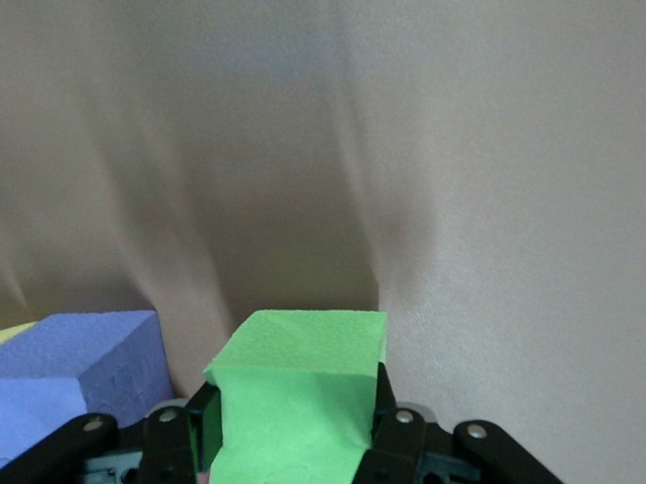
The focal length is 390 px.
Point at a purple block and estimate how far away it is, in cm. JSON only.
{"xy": [75, 365], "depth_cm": 15.5}
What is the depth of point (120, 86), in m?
0.171
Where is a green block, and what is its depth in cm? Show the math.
Position in the image: (295, 373)
Endpoints: (222, 397), (374, 397)
Size in the image = 374 − 222 = 152 px
True size ≈ 5.1 cm
Depth = focal length × true size ÷ size in the image = 390 × 5.1 ÷ 152 = 13.1 cm
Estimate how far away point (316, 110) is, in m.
0.166
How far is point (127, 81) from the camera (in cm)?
17.0
